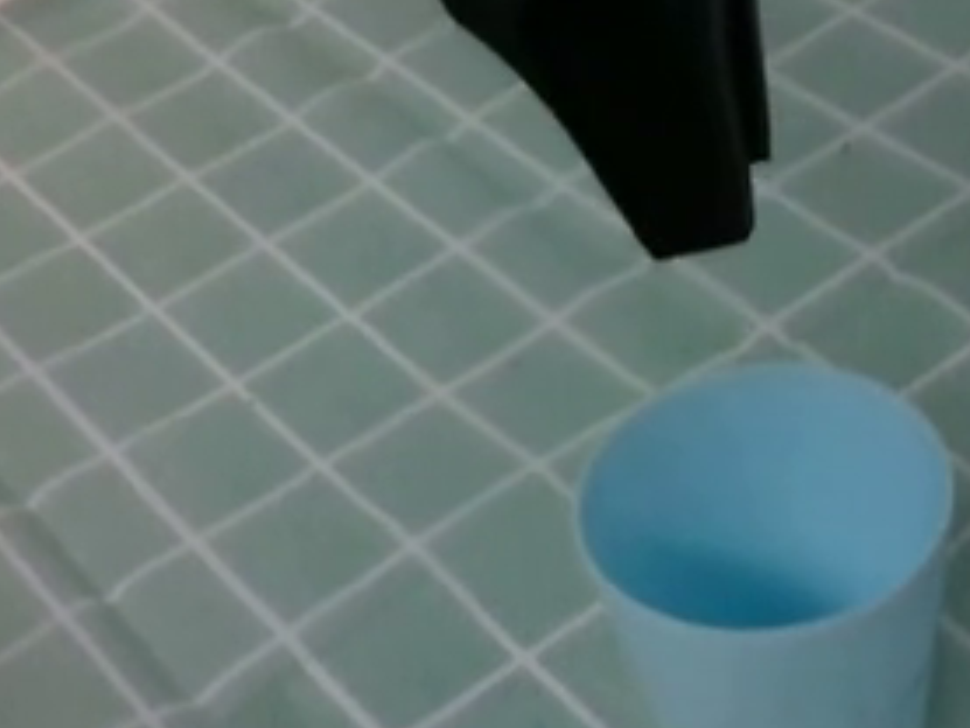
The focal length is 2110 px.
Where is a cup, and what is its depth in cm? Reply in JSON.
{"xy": [765, 509], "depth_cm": 46.9}
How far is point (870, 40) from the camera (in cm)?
68.0
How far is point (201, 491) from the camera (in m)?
0.582
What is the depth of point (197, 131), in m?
0.703
